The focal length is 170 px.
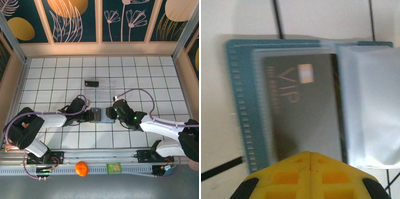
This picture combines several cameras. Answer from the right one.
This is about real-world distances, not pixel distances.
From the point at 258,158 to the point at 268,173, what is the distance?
2.0 centimetres

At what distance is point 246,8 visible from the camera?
0.279 ft

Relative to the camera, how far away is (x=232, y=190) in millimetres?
84

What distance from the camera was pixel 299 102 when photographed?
9.8cm

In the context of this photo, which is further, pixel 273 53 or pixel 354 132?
pixel 354 132

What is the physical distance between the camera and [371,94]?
0.389 feet

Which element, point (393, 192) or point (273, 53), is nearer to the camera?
point (273, 53)

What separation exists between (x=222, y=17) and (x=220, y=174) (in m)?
0.075

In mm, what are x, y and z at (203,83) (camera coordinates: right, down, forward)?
(-43, -7, 75)

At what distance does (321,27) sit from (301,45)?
0.027 metres

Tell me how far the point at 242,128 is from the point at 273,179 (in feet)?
0.097

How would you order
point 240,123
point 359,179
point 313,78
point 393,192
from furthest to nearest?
1. point 393,192
2. point 313,78
3. point 240,123
4. point 359,179

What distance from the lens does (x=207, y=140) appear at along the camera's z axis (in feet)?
0.252

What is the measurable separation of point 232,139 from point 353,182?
0.059 meters

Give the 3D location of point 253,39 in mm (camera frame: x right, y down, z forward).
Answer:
(-24, -30, 85)

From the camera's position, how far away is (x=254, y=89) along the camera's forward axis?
0.277 feet

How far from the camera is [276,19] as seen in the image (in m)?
0.095

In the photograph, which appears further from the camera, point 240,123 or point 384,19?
point 384,19

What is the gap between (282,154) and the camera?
93mm

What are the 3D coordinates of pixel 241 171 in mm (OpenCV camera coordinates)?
(-30, 37, 86)

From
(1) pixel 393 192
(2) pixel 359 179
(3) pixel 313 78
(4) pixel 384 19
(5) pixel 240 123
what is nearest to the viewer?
(2) pixel 359 179

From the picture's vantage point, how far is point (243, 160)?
86 mm
